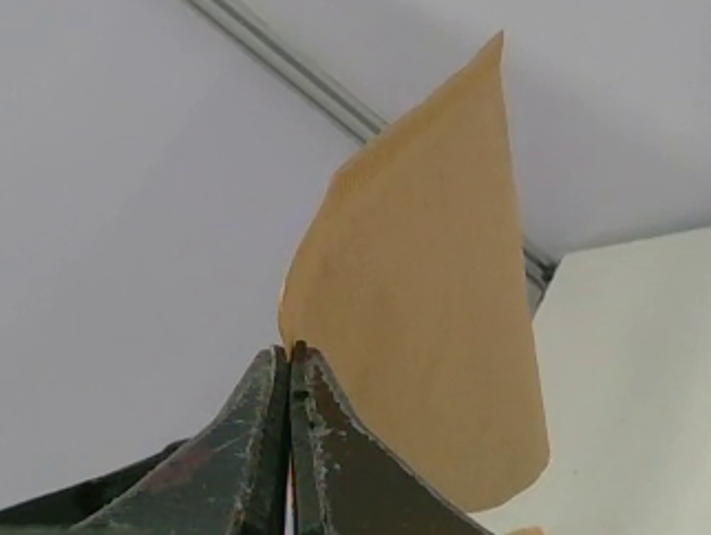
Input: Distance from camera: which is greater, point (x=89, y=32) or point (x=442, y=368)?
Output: point (x=89, y=32)
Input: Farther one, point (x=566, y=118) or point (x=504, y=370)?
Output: point (x=566, y=118)
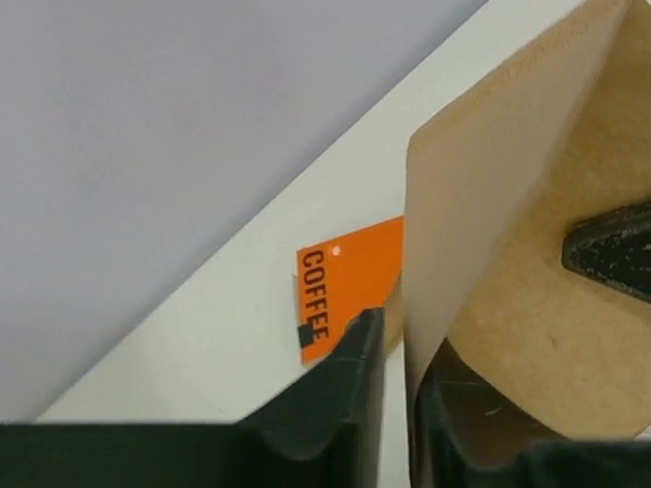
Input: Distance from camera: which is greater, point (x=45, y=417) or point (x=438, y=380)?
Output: point (x=45, y=417)
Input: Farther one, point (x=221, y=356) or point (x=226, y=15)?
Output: point (x=221, y=356)
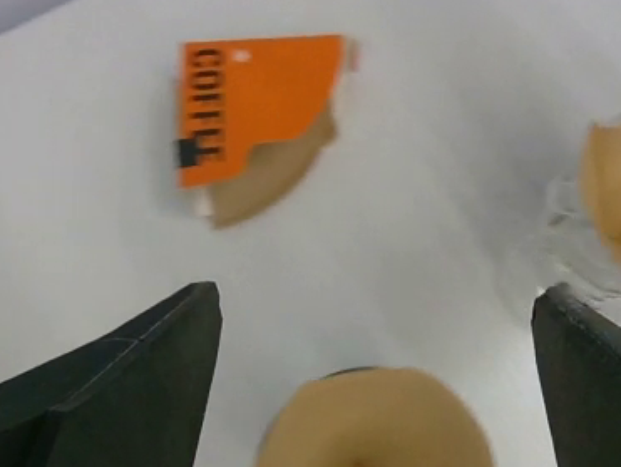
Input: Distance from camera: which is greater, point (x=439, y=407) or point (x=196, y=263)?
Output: point (x=196, y=263)
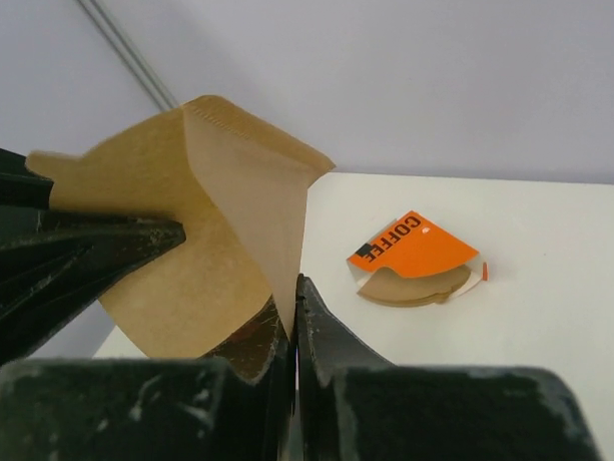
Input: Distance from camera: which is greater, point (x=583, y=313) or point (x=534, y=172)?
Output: point (x=534, y=172)
